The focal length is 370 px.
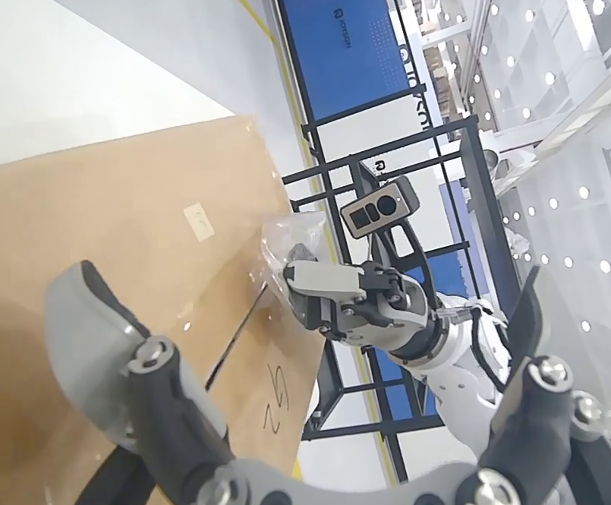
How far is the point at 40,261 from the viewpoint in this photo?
0.425 feet

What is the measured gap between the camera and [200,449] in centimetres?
7.1

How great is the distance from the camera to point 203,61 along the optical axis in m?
1.924

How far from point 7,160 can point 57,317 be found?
260 mm

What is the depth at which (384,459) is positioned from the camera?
2.873 metres

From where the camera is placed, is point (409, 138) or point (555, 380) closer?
point (555, 380)

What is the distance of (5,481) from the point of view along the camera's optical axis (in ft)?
0.335

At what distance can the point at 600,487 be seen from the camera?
0.063m

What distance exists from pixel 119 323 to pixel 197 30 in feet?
7.334

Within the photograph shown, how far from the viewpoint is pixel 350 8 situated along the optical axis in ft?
10.097

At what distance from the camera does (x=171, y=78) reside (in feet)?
1.647

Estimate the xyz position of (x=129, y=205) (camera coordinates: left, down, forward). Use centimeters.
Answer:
(8.1, -2.2, 17.8)

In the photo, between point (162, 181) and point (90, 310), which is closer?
point (90, 310)

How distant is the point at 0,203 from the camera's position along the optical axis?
0.400 ft

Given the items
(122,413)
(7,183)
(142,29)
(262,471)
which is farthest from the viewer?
(142,29)

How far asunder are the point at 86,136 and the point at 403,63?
3182mm

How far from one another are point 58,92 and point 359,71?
3187mm

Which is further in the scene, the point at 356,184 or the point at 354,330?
the point at 356,184

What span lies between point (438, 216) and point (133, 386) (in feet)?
10.215

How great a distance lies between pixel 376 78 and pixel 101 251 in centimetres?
333.4

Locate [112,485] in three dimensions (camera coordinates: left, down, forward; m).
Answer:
(0.042, 0.051, 0.082)

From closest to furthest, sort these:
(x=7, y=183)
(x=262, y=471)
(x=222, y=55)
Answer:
(x=262, y=471)
(x=7, y=183)
(x=222, y=55)

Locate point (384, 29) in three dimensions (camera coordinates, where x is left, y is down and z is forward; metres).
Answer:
(-0.663, -1.902, 2.997)
